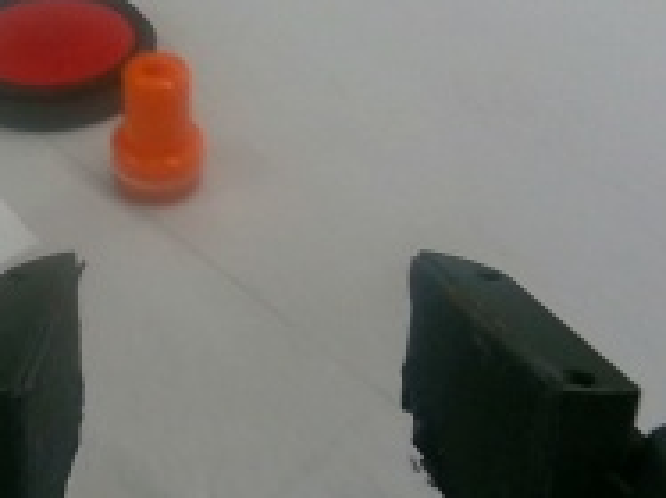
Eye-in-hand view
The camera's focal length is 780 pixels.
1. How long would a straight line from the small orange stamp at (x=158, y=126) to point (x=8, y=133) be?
6.0 cm.
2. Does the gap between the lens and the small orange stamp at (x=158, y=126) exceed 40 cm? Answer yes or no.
No.
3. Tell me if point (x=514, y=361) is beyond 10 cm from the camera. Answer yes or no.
No.
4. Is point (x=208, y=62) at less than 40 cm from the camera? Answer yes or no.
Yes.
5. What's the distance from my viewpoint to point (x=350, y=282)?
20.5 cm.
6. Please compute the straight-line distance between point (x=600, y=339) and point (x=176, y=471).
10.8 cm.
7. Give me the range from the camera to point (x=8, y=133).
22.6 cm.
